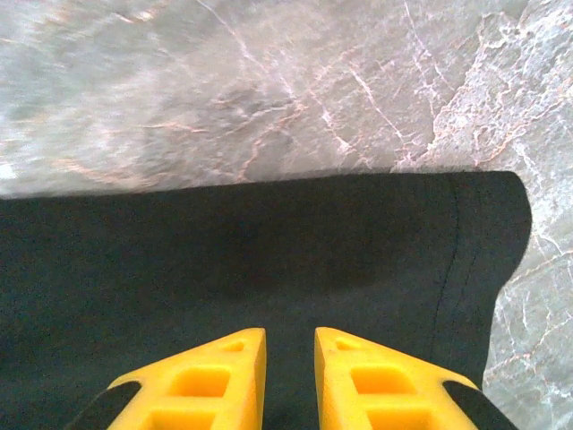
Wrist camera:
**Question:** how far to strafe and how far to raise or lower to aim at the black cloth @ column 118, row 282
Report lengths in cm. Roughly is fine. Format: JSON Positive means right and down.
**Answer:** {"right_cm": -5, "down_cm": 0}

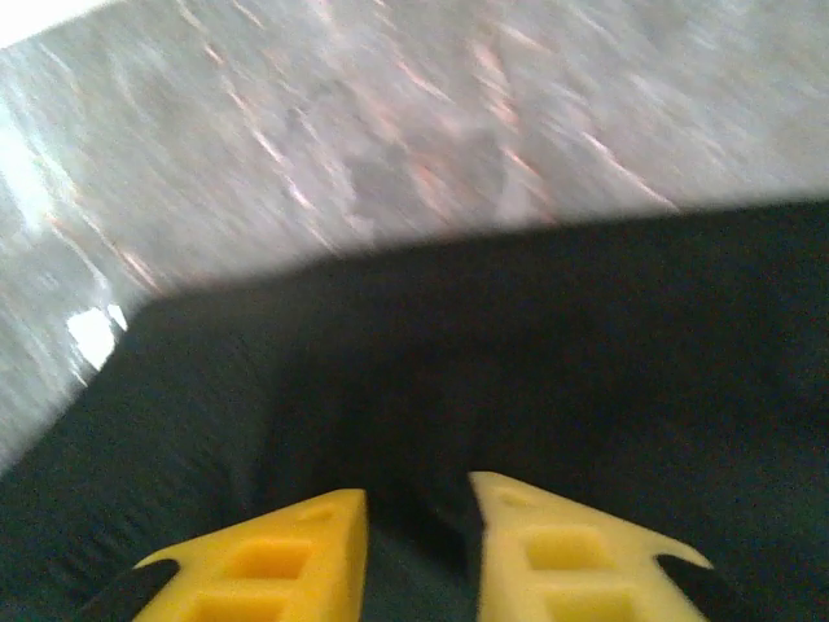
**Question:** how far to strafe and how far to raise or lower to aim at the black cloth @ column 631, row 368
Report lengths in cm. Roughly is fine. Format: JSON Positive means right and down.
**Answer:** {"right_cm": 4, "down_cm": -2}

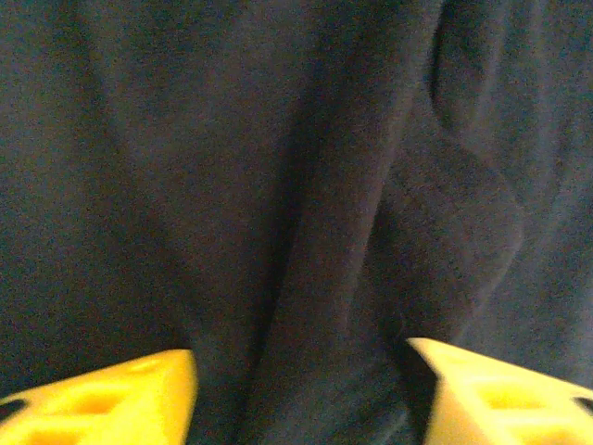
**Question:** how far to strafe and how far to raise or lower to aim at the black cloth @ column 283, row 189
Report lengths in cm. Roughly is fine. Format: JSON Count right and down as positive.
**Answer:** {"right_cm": 0, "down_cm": -4}

